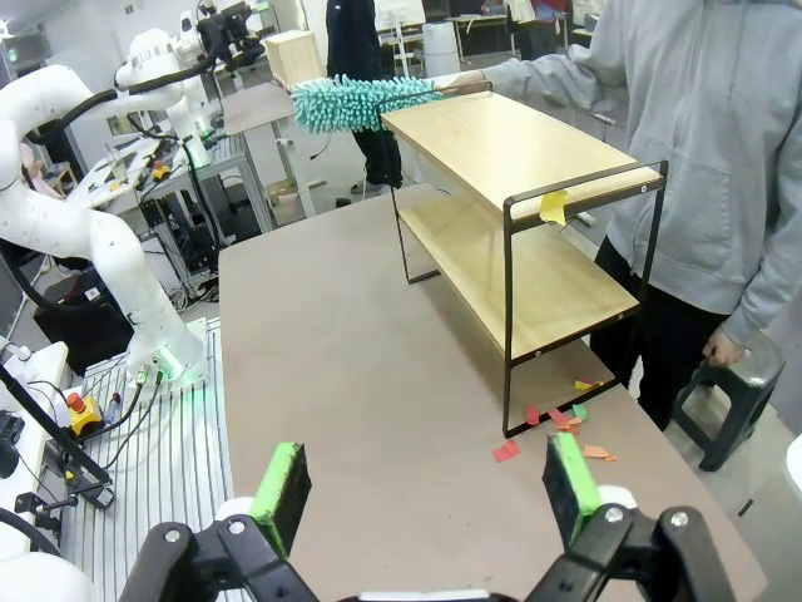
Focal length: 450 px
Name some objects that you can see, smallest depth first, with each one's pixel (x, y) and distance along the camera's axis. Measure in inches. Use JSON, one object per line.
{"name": "yellow paper scrap", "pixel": [553, 203], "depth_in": 15.3}
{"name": "orange paper scrap", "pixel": [589, 450], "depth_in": 22.0}
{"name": "wooden two-tier shelf", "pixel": [533, 292], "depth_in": 22.9}
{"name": "red paper scrap", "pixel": [510, 449], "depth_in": 23.2}
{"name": "red paper scrap", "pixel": [533, 414], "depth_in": 24.4}
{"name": "wooden box", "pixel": [293, 58], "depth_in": 84.2}
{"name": "white bucket", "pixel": [439, 38], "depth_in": 164.1}
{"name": "white bucket", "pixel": [447, 64], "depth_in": 173.1}

